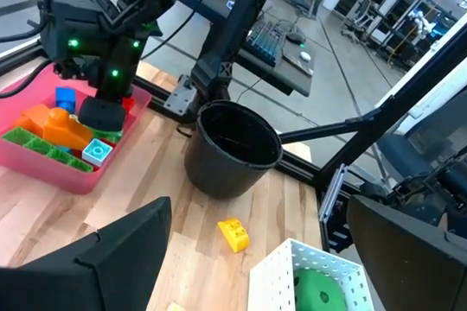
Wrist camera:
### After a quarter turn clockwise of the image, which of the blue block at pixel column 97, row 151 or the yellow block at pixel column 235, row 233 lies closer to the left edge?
The yellow block

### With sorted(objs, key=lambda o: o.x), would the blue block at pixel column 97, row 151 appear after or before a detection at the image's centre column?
Before

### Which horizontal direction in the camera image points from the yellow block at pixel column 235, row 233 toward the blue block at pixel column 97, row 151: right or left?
Left

